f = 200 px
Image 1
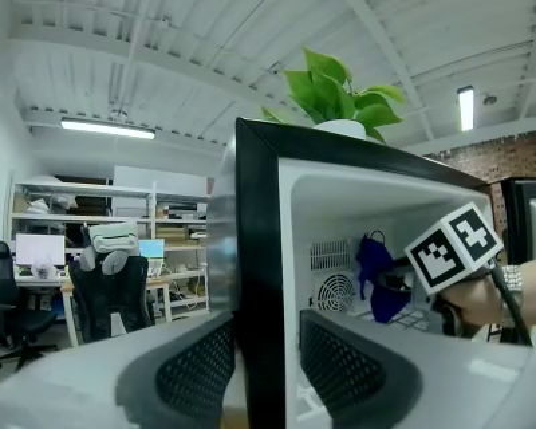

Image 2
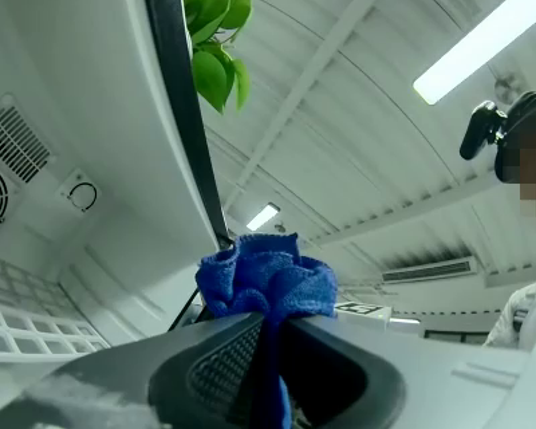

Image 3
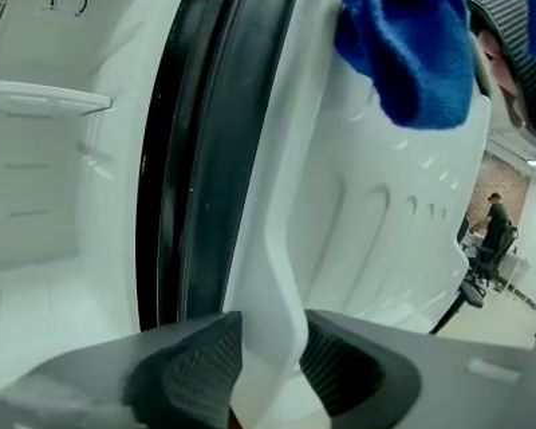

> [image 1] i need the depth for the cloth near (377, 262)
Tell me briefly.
0.331 meters, roughly.
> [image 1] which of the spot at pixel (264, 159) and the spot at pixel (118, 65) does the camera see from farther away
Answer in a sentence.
The spot at pixel (118, 65) is the farther one.
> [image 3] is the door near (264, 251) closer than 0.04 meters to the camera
No.
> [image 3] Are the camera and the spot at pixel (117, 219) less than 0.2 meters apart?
Yes.
